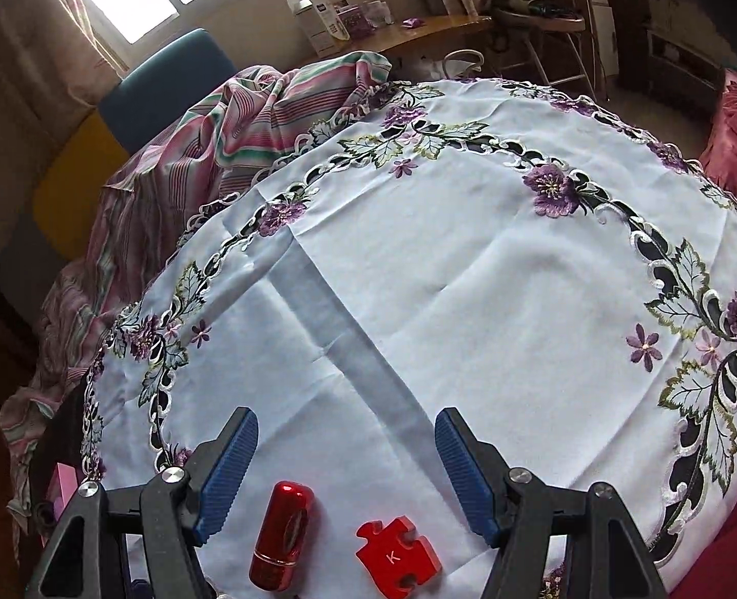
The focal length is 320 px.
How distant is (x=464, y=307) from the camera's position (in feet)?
0.64

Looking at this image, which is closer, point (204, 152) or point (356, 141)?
point (356, 141)

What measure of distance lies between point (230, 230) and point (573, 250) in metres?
0.35

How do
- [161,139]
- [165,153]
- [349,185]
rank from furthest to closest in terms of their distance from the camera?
[161,139] → [165,153] → [349,185]

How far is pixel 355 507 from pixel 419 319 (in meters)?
0.12

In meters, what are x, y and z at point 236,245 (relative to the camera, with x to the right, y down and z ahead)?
(-0.146, -0.063, 0.329)

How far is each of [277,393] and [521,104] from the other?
405mm

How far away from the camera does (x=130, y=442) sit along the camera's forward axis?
23.5 cm

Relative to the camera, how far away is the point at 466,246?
0.22m

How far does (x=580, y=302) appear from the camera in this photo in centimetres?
16.5

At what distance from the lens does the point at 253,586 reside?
5.07 inches

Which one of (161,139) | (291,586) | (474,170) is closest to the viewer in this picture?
(291,586)

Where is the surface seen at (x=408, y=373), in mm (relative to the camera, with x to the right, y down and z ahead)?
(24, 44, 183)

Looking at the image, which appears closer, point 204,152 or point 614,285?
point 614,285

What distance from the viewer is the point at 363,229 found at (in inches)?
10.46

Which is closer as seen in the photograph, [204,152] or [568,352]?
[568,352]

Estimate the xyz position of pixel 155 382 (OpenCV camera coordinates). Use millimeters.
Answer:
(-222, 83, 268)

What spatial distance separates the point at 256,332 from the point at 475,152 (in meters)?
0.26

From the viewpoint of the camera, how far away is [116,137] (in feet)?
1.84

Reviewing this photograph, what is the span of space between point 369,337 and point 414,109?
32.3 centimetres

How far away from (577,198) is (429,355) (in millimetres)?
176

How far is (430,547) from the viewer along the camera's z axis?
116mm

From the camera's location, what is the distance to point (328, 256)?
262 millimetres
